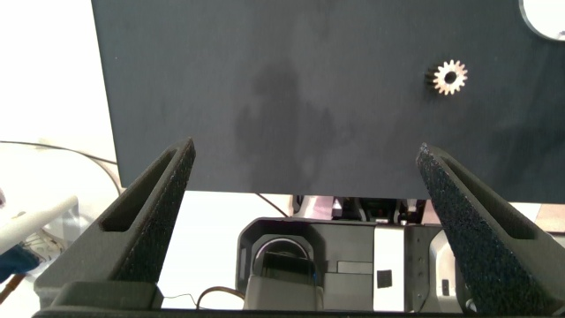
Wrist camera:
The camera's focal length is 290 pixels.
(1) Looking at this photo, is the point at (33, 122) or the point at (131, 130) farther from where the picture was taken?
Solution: The point at (33, 122) is further away.
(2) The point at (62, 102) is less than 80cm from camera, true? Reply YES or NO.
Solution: NO
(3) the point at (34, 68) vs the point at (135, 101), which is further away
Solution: Looks like the point at (34, 68).
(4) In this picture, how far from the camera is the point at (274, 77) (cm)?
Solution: The point at (274, 77) sits about 38.1cm away.
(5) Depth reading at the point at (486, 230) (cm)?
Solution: 8.2cm from the camera.
